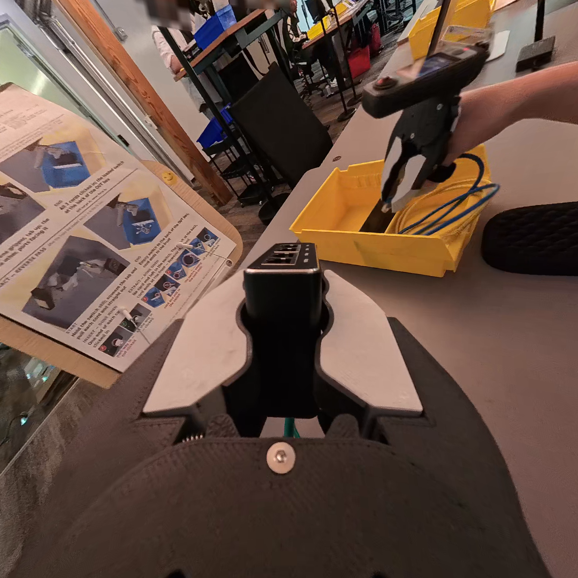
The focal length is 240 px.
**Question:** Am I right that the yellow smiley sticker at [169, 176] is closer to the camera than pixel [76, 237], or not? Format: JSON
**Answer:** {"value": false}

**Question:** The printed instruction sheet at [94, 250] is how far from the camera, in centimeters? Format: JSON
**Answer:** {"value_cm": 35.8}

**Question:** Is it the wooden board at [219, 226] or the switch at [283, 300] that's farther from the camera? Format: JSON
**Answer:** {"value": "wooden board"}

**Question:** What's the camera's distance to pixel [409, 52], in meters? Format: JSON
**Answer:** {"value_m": 1.238}

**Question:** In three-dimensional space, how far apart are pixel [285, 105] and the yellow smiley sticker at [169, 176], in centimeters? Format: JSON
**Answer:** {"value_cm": 88.8}

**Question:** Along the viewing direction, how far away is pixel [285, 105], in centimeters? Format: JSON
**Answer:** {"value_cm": 105.4}

